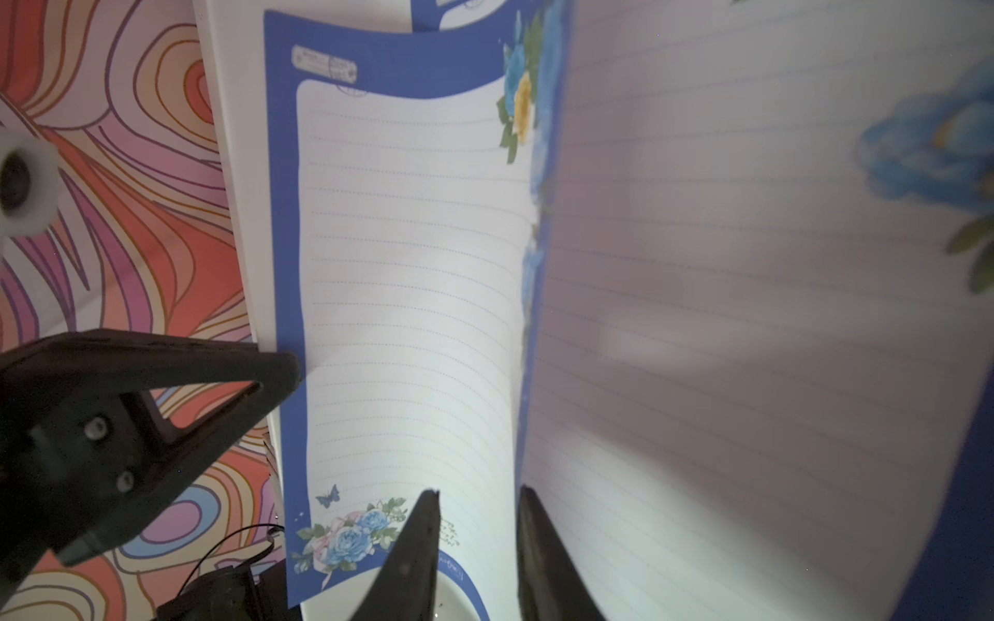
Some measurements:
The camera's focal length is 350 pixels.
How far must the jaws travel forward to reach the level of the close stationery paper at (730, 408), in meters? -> Looks like 0.007 meters.
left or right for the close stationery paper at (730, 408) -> Right, that's it.
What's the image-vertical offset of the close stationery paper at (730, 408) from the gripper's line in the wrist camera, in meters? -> 0.027 meters up in the wrist view.
